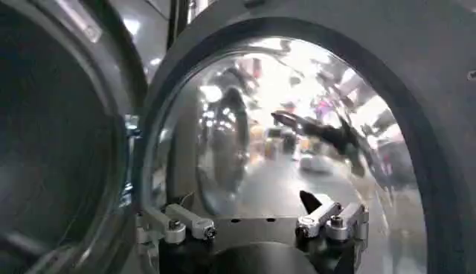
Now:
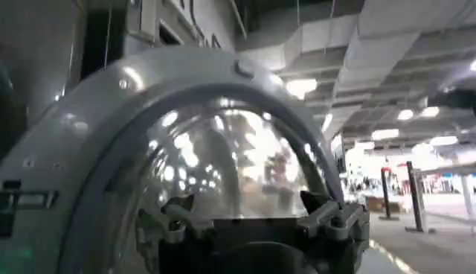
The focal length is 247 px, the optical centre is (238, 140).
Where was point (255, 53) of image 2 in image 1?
out of view
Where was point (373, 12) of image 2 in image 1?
out of view
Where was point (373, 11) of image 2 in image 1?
out of view
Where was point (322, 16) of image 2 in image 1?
out of view
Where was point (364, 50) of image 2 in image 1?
out of view
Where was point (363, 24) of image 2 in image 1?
out of view
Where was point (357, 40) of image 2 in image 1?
out of view
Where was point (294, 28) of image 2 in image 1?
out of view
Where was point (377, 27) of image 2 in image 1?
out of view
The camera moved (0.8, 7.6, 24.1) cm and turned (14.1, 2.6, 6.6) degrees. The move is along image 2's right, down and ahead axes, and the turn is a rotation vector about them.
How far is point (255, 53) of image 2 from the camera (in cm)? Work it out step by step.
In image 1: out of view, so can't triangulate
Depth ≈ 532.1 cm
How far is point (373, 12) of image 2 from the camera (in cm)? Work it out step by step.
In image 1: out of view, so can't triangulate
Depth ≈ 411.9 cm
